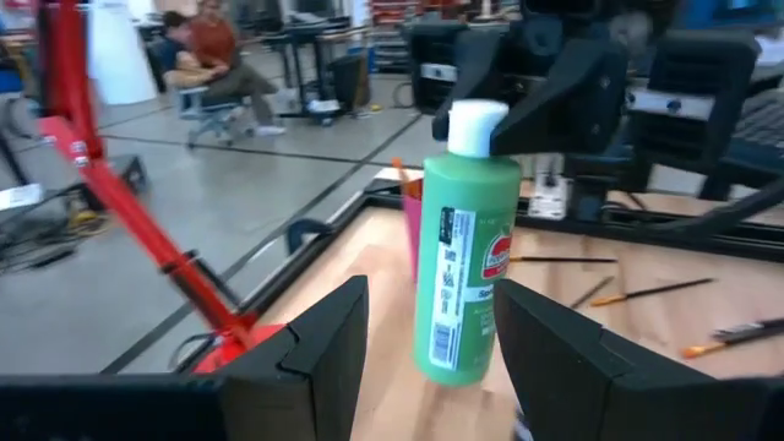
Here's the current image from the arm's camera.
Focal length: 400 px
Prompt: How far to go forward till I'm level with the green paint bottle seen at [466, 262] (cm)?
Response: 8.2

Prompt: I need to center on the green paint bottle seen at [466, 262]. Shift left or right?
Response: right

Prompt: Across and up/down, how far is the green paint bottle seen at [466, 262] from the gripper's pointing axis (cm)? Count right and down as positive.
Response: [2.4, 3.0]

